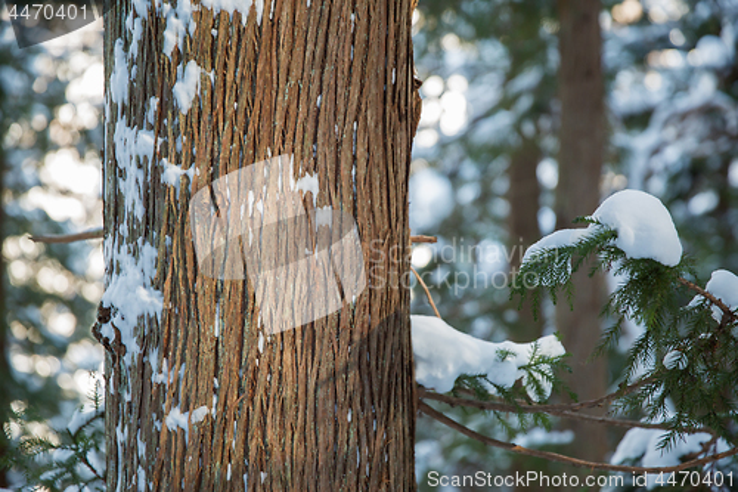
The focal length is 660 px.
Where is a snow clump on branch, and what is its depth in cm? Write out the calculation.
Pixel: (629, 228)
Edges: (526, 251), (675, 228)
Size in the image = sqrt((675 - 526)^2 + (251 - 228)^2) = 151 px
Actual size: about 17.3 cm
Depth = focal length * actual size / size in the image = 660 * 17.3 / 151 = 75.6 cm
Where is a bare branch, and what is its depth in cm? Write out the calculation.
Pixel: (70, 237)
Edges: (28, 238), (102, 234)
Size in the image = sqrt((102 - 28)^2 + (238 - 234)^2) = 74 px
Actual size: about 11.0 cm
Depth = focal length * actual size / size in the image = 660 * 11.0 / 74 = 98.1 cm
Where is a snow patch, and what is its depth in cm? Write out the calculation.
Pixel: (470, 355)
Edges: (414, 350), (561, 355)
Size in the image = sqrt((561 - 414)^2 + (355 - 350)^2) = 147 px
Actual size: about 20.7 cm
Depth = focal length * actual size / size in the image = 660 * 20.7 / 147 = 92.9 cm
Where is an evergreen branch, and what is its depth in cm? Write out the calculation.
Pixel: (548, 411)
Edges: (418, 396), (713, 432)
Size in the image = sqrt((713 - 418)^2 + (432 - 396)^2) = 297 px
Actual size: about 40.4 cm
Depth = focal length * actual size / size in the image = 660 * 40.4 / 297 = 89.8 cm
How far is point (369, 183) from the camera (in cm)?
78.5
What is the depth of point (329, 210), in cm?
76.0
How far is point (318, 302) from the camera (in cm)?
75.0
